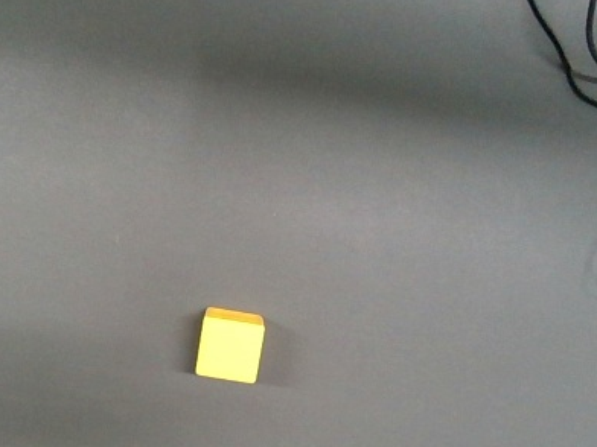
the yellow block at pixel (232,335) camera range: 47.9 cm
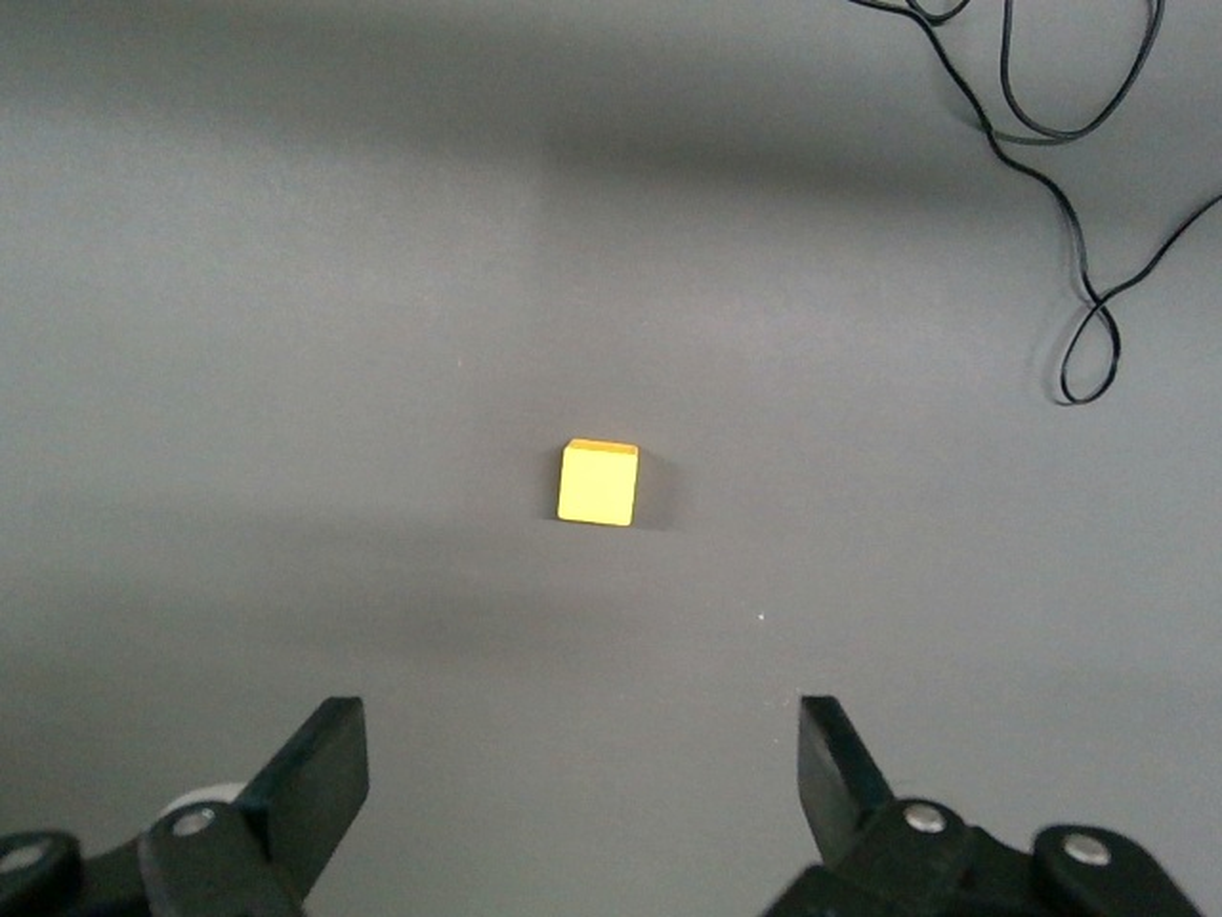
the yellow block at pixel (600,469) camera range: 50.1 cm
